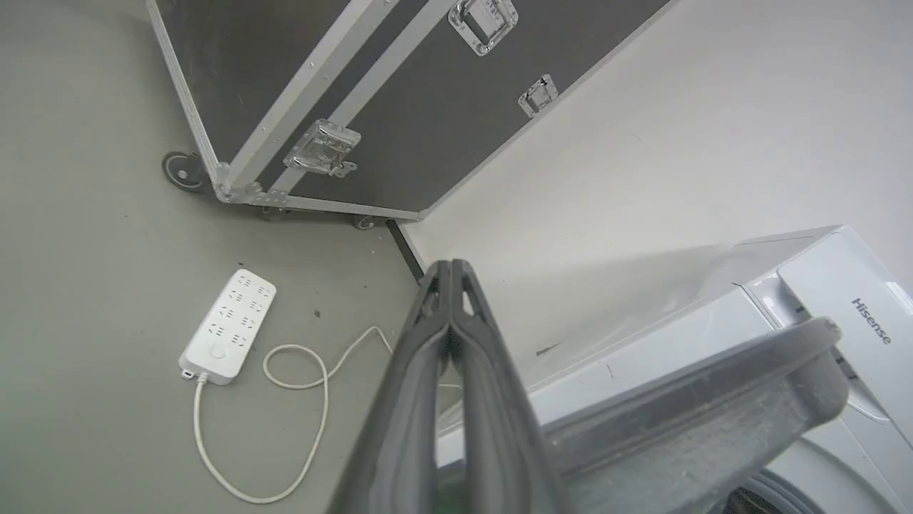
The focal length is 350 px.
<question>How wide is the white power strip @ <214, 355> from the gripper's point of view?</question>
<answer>Around 9.5 centimeters</answer>
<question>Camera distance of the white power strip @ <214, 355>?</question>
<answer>Around 60.2 centimeters</answer>
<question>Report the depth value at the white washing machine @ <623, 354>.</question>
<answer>Around 49.1 centimeters</answer>
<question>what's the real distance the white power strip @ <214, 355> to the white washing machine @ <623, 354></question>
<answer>Around 67.1 centimeters</answer>
